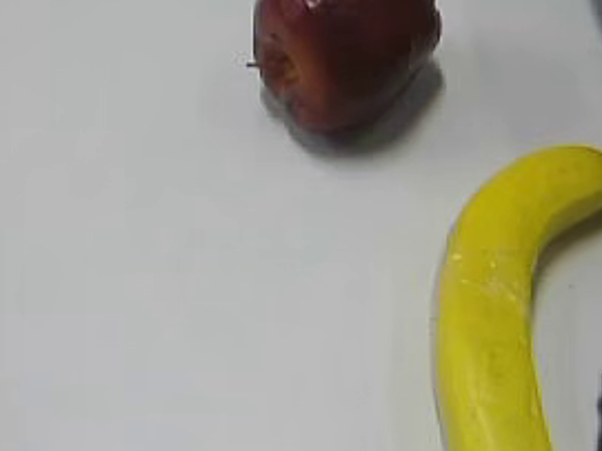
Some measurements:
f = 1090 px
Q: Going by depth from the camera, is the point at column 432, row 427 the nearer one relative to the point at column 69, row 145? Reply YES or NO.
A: YES
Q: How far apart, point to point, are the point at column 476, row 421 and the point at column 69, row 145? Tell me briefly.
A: About 23.2 centimeters apart.
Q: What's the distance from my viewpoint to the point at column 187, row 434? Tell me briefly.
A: Around 39.6 centimeters.
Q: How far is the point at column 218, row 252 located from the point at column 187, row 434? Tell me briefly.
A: Best guess: 8.3 centimeters.
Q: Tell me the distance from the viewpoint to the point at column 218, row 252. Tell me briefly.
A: Close to 44.8 centimeters.
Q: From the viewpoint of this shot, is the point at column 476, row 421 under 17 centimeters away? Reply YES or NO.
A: NO
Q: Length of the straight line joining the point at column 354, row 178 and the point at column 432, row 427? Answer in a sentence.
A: My estimate is 12.1 centimeters.
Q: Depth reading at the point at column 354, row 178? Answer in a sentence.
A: I'd estimate 47.0 centimeters.
